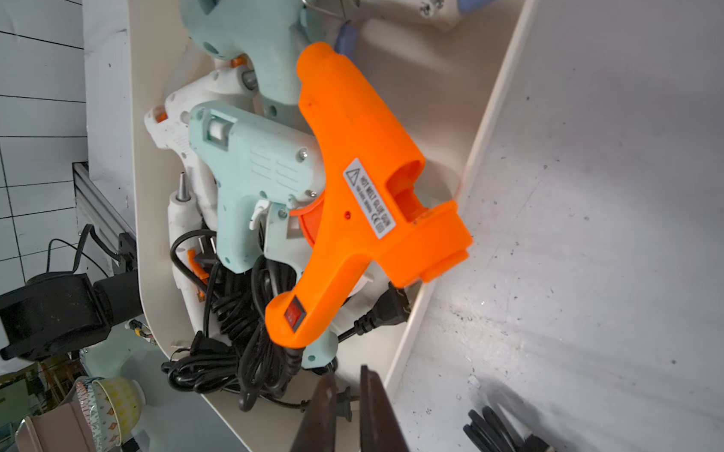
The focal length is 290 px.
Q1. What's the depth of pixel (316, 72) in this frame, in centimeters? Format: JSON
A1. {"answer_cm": 11.5}

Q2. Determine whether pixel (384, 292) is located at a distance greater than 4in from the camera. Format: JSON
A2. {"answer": true}

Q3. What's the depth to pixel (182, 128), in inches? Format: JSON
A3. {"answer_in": 7.7}

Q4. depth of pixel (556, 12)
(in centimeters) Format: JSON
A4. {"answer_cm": 14.3}

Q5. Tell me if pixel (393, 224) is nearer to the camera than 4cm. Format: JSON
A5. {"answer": false}

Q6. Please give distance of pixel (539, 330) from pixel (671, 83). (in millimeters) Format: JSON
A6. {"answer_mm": 125}

